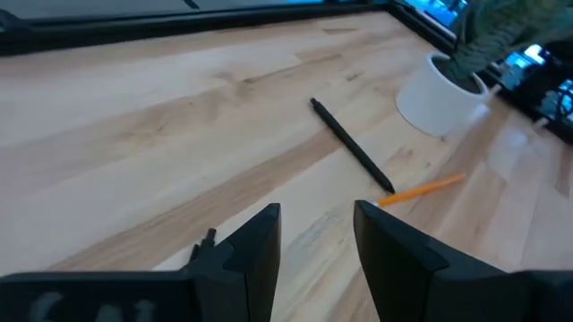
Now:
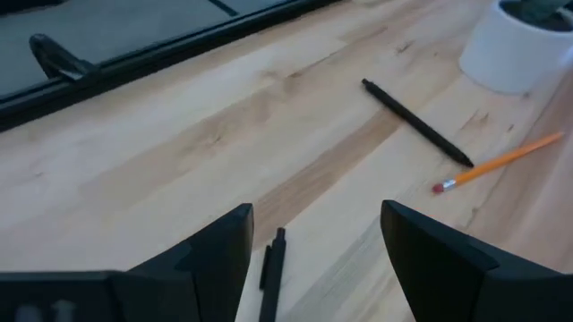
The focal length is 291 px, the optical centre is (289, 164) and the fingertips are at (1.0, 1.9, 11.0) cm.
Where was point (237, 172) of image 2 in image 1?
[176, 166]
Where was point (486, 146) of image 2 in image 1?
[407, 177]
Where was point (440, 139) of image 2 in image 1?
[371, 165]
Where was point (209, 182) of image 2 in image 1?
[145, 172]
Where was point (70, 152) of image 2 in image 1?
out of view
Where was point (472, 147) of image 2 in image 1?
[396, 176]
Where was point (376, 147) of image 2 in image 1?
[315, 163]
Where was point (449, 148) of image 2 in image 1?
[378, 174]
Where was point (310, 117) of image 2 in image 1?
[257, 124]
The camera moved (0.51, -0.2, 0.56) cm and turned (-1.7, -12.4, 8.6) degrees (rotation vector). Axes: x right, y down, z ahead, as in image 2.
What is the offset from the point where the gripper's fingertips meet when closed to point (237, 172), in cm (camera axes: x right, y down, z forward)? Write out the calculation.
Match in image 1: (176, 166)
Lens distortion: small
Without the rotation = (176, 166) rotated by (1.7, 12.4, -8.6) degrees = (244, 169)
Parallax in x = 244 - 237 = 7 px, too small to triangulate
Depth ≈ 24.8 cm
Right of the camera = (x - centre x) × depth / focal length = (237 - 289) × 24.8 / 291 = -4.4 cm
Down from the camera = (y - centre y) × depth / focal length = (172 - 164) × 24.8 / 291 = 0.7 cm
From the fingertips = (right, down, depth) - fingertips = (-4.4, 0.7, 24.8) - (1.0, 1.9, 11.0) = (-5.4, -1.2, 13.8) cm
Would closing now pinch that exact spot? no
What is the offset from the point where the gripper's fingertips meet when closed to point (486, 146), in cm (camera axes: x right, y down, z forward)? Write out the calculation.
Match in image 1: (407, 177)
Lens distortion: small
Without the rotation = (407, 177) rotated by (1.7, 12.4, -8.6) degrees = (489, 144)
Parallax in x = 489 - 486 = 3 px, too small to triangulate
Depth ≈ 29.4 cm
Right of the camera ≈ 20.1 cm
Down from the camera ≈ -1.8 cm
From the fingertips = (right, down, depth) - fingertips = (20.1, -1.8, 29.4) - (1.0, 1.9, 11.0) = (19.1, -3.7, 18.4) cm
Would closing now pinch that exact spot? no
